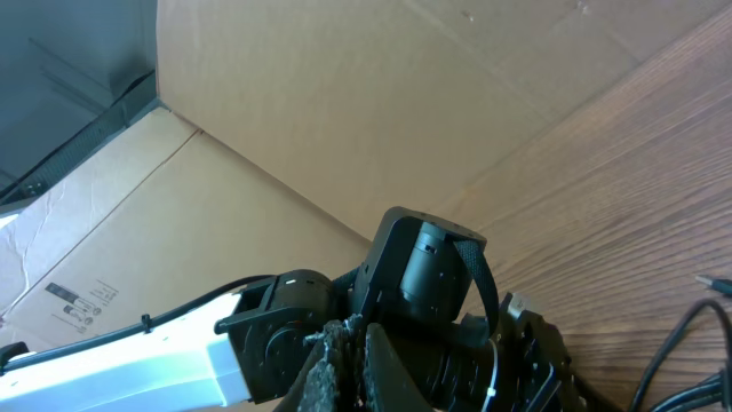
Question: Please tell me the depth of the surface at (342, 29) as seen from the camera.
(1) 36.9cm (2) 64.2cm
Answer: 2

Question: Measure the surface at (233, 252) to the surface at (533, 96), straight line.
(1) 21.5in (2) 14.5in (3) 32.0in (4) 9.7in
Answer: 3

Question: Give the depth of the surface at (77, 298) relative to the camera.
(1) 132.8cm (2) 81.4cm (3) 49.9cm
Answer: 2

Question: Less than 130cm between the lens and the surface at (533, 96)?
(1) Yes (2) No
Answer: 1

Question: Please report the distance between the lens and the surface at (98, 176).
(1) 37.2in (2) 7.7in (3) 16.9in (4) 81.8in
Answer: 1

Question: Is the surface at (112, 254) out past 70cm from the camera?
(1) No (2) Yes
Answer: 2

